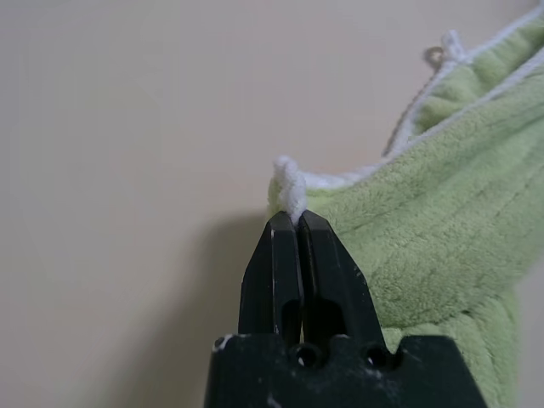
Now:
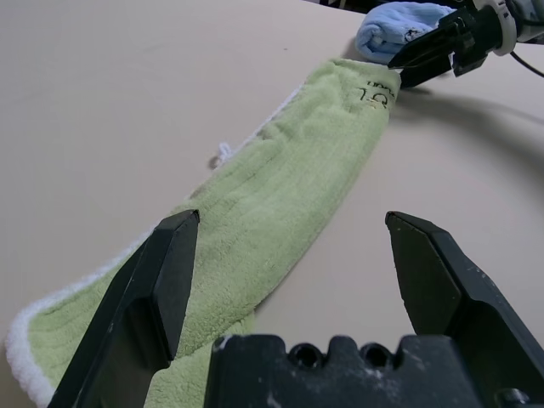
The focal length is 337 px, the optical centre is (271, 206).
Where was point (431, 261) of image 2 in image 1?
on the gripper
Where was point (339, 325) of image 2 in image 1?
out of view
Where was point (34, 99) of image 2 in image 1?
out of view
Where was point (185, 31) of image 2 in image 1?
out of view
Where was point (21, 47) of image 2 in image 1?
out of view
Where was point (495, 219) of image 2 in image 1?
out of view
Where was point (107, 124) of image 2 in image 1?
out of view
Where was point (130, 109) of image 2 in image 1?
out of view
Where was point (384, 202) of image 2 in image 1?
out of view
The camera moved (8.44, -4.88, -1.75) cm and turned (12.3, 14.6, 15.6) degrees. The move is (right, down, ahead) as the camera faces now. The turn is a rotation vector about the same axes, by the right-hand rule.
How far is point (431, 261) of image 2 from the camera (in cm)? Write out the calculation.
Match in image 1: it moves with the camera, so can't triangulate
Estimated depth: about 9.5 cm
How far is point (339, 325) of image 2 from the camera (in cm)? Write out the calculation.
Match in image 1: out of view, so can't triangulate
Estimated depth: about 20.8 cm
